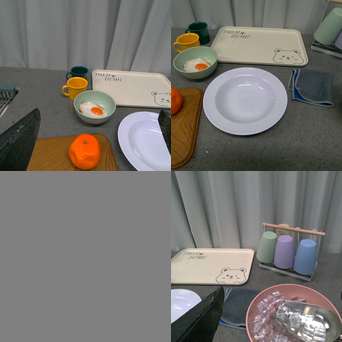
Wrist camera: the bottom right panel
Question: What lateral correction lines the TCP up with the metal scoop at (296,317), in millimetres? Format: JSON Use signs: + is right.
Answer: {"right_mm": 53}

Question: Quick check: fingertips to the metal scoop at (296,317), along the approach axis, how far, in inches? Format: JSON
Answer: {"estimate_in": 4.9}

